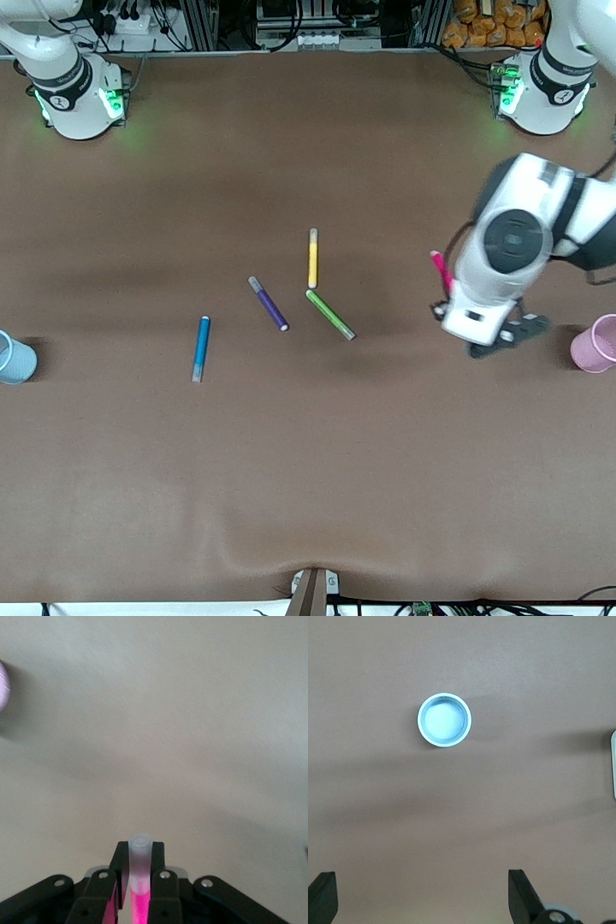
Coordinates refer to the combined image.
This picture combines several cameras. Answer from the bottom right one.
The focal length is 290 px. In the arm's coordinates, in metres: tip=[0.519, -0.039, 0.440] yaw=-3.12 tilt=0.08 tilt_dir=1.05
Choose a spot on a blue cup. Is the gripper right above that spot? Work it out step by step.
Blue cup: at (445, 719)
Going straight down, the gripper lands at: (444, 757)
Offset right in the picture ≈ 0.005 m
Offset up in the picture ≈ 0.079 m
Picture right, in the arm's axes = (cos(yaw), sin(yaw)) = (cos(-3.12), sin(-3.12)) = (-1.000, -0.022)
Picture up, in the arm's axes = (-sin(yaw), cos(yaw)) = (0.022, -1.000)
Move = offset right × picture right + offset up × picture up = 0.005 × (-1.000, -0.022) + 0.079 × (0.022, -1.000) = (-0.003, -0.079) m
Target = tip + move = (0.519, -0.039) + (-0.003, -0.079) = (0.516, -0.118) m
Distance to move = √((-0.003)² + (-0.079)²) = 0.079 m
Lined up (within 0.02 m)? 0.079 ≥ 0.02, so no
